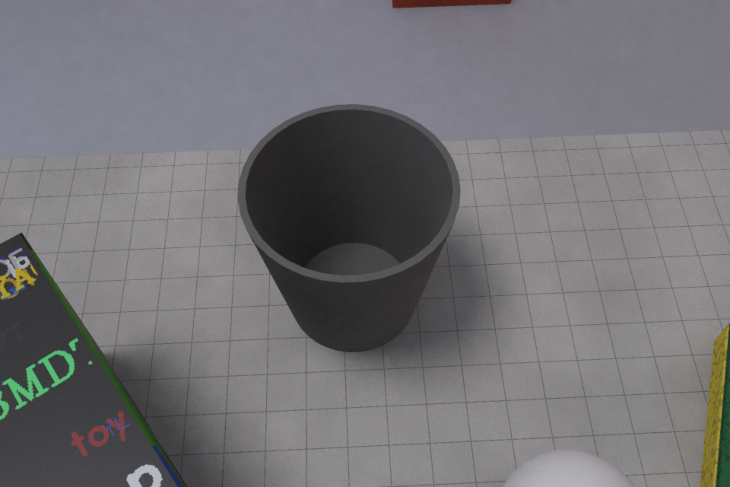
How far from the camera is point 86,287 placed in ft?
1.240

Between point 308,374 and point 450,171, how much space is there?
11.6 cm

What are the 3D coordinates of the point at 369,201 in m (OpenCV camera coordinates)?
(0.002, -0.020, 0.363)

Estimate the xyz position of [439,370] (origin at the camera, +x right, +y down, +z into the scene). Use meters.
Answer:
(0.034, 0.058, 0.353)

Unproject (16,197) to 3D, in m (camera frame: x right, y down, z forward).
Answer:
(-0.183, -0.024, 0.408)

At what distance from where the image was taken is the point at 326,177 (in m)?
0.351

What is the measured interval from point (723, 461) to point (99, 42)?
1.602m

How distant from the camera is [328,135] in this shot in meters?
0.334

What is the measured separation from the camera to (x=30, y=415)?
9.31 inches

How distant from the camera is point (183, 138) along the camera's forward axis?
150.1cm

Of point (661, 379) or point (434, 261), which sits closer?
point (434, 261)

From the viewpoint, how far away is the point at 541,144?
1.395 ft

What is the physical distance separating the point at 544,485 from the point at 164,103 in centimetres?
140.9

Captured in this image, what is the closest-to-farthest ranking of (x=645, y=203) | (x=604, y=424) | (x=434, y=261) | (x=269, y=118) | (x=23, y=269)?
(x=23, y=269), (x=434, y=261), (x=604, y=424), (x=645, y=203), (x=269, y=118)

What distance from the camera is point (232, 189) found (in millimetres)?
410

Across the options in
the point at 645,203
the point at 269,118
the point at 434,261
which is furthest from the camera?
the point at 269,118

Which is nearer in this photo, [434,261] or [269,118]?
[434,261]

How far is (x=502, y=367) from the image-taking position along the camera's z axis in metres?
0.354

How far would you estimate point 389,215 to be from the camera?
36.4 centimetres

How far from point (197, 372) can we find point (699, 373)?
0.227 meters

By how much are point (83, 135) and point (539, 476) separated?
1.404 m

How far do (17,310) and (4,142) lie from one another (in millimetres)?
1387

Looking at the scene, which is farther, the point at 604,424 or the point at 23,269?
the point at 604,424
